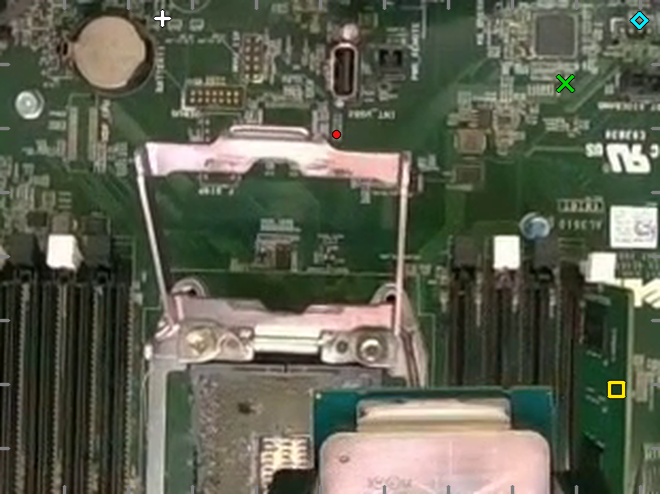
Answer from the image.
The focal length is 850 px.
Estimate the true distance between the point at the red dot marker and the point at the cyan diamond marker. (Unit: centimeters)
9.0 cm
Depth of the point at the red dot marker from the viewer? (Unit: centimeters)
23.2 cm
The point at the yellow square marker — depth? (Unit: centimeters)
20.0 cm
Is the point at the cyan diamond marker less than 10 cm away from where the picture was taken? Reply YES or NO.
NO
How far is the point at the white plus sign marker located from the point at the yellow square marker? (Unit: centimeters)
15.5 cm
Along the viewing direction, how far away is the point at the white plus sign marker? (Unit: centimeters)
23.5 cm
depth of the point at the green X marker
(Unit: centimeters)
22.7 cm
